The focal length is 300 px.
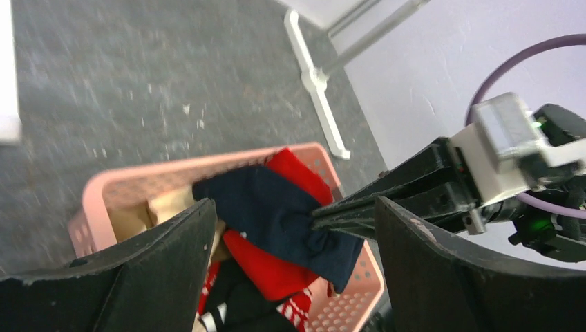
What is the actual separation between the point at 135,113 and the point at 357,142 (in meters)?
0.537

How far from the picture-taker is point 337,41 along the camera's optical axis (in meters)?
0.951

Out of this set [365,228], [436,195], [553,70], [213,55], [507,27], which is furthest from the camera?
[507,27]

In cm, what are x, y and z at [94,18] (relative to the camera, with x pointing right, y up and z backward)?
(-21.8, 15.9, -31.6)

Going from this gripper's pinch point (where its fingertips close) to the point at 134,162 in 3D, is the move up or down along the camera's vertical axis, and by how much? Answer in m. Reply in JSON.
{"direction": "up", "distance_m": 0.022}

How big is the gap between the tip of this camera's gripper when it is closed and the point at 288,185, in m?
0.137

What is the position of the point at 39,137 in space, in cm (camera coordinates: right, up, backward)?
(-20.6, 2.3, -23.6)

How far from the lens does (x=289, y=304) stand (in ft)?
1.129

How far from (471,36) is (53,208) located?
2.897 ft

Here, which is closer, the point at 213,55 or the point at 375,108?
the point at 213,55

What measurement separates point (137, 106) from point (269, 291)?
23.4cm

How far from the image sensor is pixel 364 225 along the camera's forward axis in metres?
0.258

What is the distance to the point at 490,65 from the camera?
0.718 m

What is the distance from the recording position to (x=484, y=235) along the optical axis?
2.422ft

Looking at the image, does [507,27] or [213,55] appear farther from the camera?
[507,27]

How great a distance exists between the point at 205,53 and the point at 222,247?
0.287 meters

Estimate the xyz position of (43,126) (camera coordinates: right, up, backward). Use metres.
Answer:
(-0.208, 0.033, -0.242)

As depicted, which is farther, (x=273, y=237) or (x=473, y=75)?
(x=473, y=75)

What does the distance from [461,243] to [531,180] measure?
5.24 inches

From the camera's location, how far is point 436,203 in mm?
221

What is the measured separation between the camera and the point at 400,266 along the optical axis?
109mm

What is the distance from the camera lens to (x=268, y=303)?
309mm

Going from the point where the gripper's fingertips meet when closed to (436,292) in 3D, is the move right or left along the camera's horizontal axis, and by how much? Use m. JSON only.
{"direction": "right", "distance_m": 0.040}

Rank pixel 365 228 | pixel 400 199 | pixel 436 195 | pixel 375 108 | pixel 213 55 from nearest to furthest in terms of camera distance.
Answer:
pixel 436 195 → pixel 400 199 → pixel 365 228 → pixel 213 55 → pixel 375 108

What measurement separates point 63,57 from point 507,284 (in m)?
0.361

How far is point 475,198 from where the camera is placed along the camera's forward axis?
0.217 m

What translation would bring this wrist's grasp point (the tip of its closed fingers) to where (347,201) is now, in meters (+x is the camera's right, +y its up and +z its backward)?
(0.045, -0.011, -0.109)
